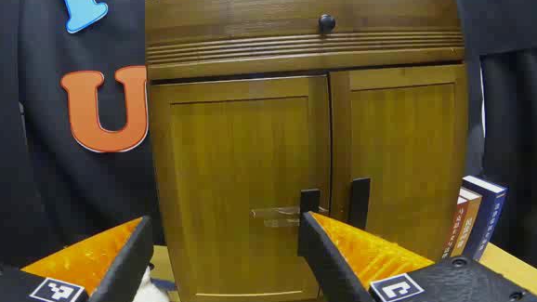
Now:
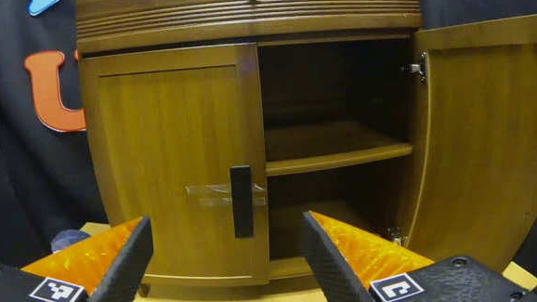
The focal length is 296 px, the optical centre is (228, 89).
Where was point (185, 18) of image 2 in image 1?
[259, 49]
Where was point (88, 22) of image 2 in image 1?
[160, 49]
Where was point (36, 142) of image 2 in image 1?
[70, 161]
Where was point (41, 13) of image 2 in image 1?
[79, 31]
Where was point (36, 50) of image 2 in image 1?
[74, 69]
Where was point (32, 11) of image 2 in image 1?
[69, 29]
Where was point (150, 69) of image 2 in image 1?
[226, 98]
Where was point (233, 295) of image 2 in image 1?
out of view
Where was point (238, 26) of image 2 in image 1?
[310, 59]
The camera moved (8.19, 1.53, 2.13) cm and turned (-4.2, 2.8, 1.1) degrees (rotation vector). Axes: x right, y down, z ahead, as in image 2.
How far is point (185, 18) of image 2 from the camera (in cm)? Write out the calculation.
In image 1: (259, 49)
Lens distortion: too large to triangulate
Depth ≈ 38.7 cm
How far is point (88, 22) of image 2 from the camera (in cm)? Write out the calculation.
In image 1: (160, 49)
Lens distortion: too large to triangulate
Depth ≈ 38.6 cm
